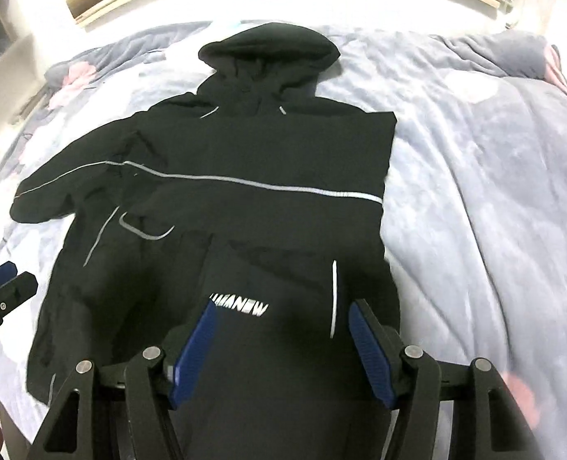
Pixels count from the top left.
**How far off is the spot at (226, 339) from whoever took this picture?**
23.1 centimetres

**The spot at (308, 91) from the spot at (281, 363), distance?**
40.9 centimetres

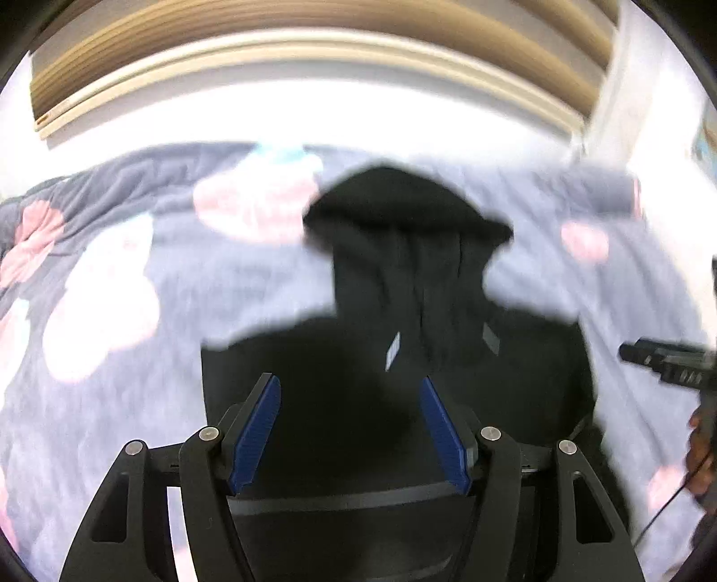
**How far off is the spot at (378, 87) from whoever took this picture?**
39.2 centimetres

**The spot at (517, 245) from the spot at (355, 473), distance?**
44.3 centimetres

